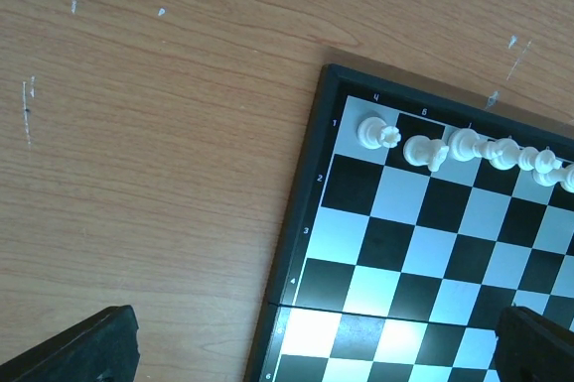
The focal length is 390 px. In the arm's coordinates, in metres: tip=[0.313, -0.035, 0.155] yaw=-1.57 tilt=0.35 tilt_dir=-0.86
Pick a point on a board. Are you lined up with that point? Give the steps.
Board: at (402, 260)
Spot straight below the gripper: (253, 200)
Offset right in the picture ~ 0.090 m
Offset up in the picture ~ -0.041 m
Picture right, in the arm's axes = (cos(yaw), sin(yaw)) = (cos(-1.57), sin(-1.57)) = (0.001, -1.000)
Picture up, in the arm's axes = (-sin(yaw), cos(yaw)) = (1.000, 0.001)
Move = offset right * picture right + offset up * picture up = 0.090 * (0.001, -1.000) + (-0.041) * (1.000, 0.001) = (-0.041, -0.090) m
New position = tip + move = (0.313, -0.035) + (-0.041, -0.090) = (0.272, -0.125) m
Distance to move = sqrt((-0.041)**2 + (-0.090)**2) = 0.099 m
Lined up (within 0.02 m)? 0.099 >= 0.02, so no
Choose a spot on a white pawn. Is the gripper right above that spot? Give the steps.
White pawn: at (422, 151)
Spot straight below the gripper: (253, 200)
Offset right in the picture ~ 0.091 m
Offset up in the picture ~ 0.030 m
Picture right, in the arm's axes = (cos(yaw), sin(yaw)) = (cos(-1.57), sin(-1.57)) = (0.001, -1.000)
Picture up, in the arm's axes = (-sin(yaw), cos(yaw)) = (1.000, 0.001)
Move = offset right * picture right + offset up * picture up = 0.091 * (0.001, -1.000) + 0.030 * (1.000, 0.001) = (0.030, -0.091) m
New position = tip + move = (0.313, -0.035) + (0.030, -0.091) = (0.343, -0.126) m
Distance to move = sqrt(0.030**2 + (-0.091)**2) = 0.096 m
Lined up (within 0.02 m)? 0.096 >= 0.02, so no
